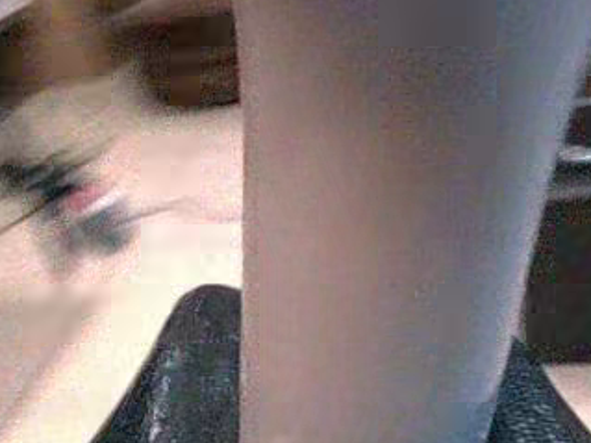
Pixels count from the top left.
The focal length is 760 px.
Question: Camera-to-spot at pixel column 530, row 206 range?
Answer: The spot at pixel column 530, row 206 sits about 5.9 centimeters away.

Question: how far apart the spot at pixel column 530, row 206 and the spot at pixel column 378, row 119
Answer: Around 1.4 centimeters.

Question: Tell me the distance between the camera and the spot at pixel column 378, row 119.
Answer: It's 5.6 centimeters away.

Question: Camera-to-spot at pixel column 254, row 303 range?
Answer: Maybe 5.7 centimeters.

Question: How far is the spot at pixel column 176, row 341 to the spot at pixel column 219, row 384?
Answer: Roughly 0.7 centimeters.

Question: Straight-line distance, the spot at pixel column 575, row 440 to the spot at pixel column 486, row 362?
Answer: Looks like 1.4 centimeters.

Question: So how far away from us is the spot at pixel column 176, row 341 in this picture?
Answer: The camera is 6.9 centimeters from the spot at pixel column 176, row 341.

